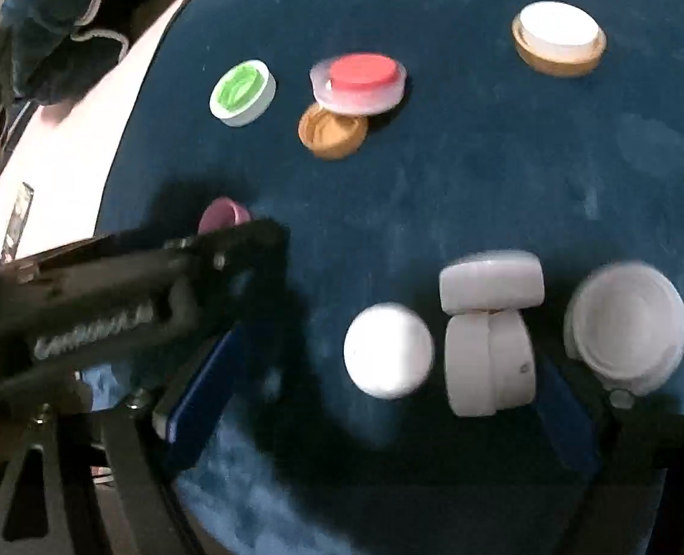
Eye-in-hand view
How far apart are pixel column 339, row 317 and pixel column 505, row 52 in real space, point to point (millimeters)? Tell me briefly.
Roughly 138 mm in a straight line.
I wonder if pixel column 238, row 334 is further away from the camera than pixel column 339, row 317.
No.
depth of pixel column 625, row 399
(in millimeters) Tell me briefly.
Maybe 66 mm.
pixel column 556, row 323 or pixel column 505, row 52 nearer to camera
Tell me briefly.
Pixel column 556, row 323 is closest.
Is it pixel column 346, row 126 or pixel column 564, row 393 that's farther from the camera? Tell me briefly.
Pixel column 346, row 126 is deeper.
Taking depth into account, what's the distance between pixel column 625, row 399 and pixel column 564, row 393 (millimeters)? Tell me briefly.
Around 16 mm, point to point.
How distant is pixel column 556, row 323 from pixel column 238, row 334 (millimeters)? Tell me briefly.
Looks like 102 mm.
